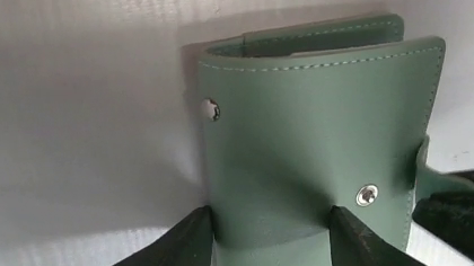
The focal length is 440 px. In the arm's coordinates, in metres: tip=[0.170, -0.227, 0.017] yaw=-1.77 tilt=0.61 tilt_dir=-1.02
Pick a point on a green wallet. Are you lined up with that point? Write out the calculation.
Green wallet: pixel (317, 107)
Spot straight below the gripper: (269, 213)
Offset right in the image ≈ 0.014 m
Offset up in the image ≈ 0.037 m
Image right, in the arm's axes = (cos(yaw), sin(yaw)) = (cos(-1.77), sin(-1.77)) = (-0.198, -0.980)
Image up, in the arm's axes = (-sin(yaw), cos(yaw)) = (0.980, -0.198)
Move = offset right · image right + offset up · image up = 0.014 · (-0.198, -0.980) + 0.037 · (0.980, -0.198) = (0.033, -0.021) m
Goal = tip + move = (0.170, -0.227) + (0.033, -0.021) = (0.203, -0.248) m
Length of the move = √(0.033² + (-0.021)²) = 0.039 m
Lined up (within 0.02 m)? 0.039 ≥ 0.02, so no
